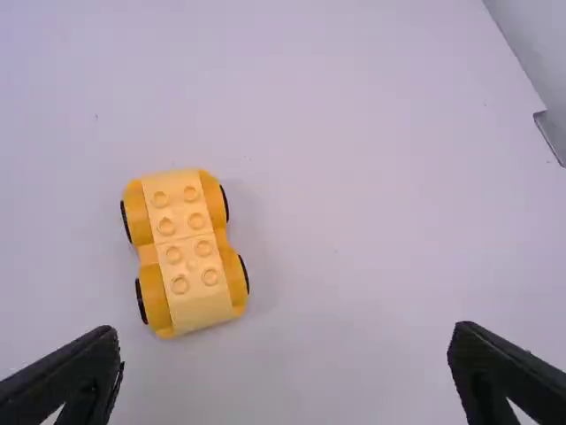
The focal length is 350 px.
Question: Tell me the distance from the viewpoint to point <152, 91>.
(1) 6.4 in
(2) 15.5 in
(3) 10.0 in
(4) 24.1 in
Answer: 3

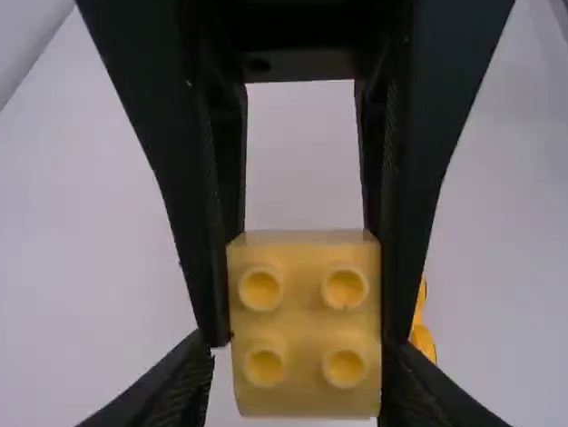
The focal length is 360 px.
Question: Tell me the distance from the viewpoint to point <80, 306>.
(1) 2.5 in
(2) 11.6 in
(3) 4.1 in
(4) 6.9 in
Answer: 2

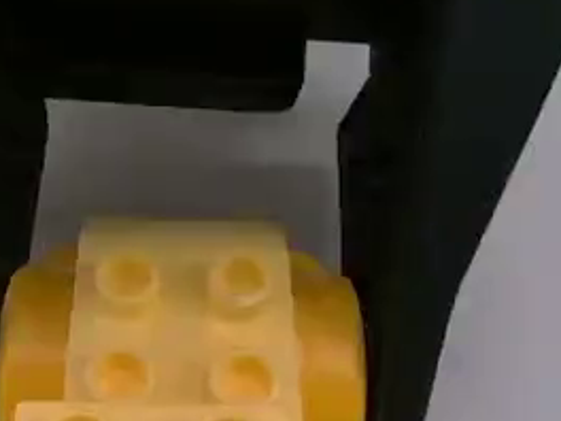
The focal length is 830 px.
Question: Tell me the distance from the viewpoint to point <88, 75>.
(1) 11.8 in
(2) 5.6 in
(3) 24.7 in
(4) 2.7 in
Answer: 2

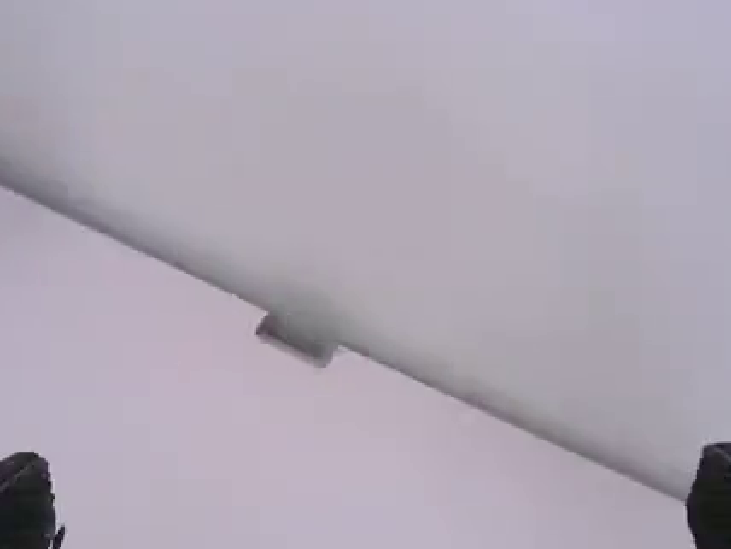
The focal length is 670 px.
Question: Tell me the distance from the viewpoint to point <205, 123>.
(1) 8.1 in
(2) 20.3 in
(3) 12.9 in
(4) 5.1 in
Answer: 2

